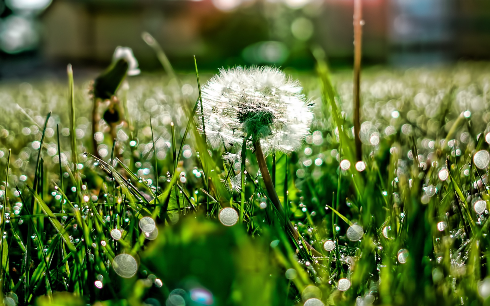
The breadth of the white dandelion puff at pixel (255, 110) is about 1.8in.
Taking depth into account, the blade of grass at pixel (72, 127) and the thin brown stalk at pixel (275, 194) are 3.7in apart.
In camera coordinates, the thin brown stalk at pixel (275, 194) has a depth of 9.4in.
